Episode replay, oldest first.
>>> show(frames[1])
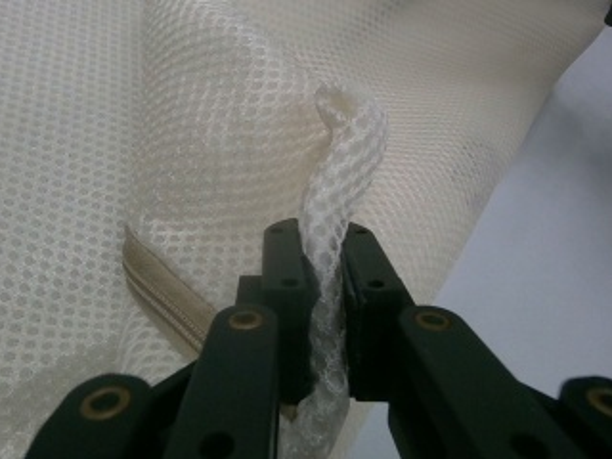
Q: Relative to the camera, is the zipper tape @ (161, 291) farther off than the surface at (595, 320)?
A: No
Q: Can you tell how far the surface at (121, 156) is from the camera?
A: About 0.146 m
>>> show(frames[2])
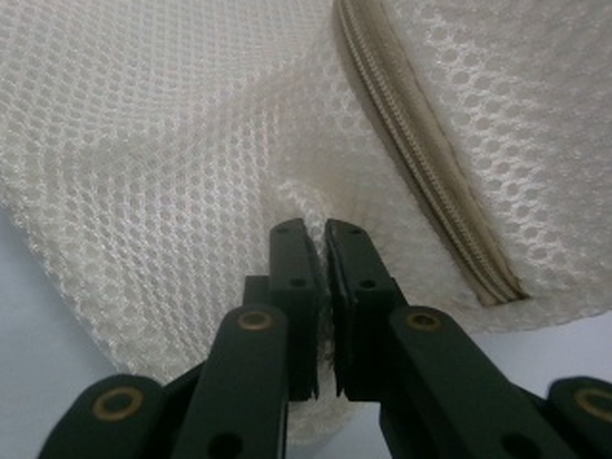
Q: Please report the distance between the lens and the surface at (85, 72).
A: About 0.133 m
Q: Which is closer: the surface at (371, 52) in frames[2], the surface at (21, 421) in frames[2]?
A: The surface at (371, 52) in frames[2]
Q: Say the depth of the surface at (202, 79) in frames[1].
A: About 0.137 m
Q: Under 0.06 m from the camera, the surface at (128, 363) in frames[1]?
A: No
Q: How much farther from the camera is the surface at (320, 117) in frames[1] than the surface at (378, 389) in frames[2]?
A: 0.050 m
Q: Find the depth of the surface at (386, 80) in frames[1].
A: About 0.221 m
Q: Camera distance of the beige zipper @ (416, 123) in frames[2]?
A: About 0.095 m
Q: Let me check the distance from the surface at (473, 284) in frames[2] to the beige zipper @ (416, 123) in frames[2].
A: About 0.045 m
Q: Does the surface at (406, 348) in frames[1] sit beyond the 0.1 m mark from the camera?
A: No
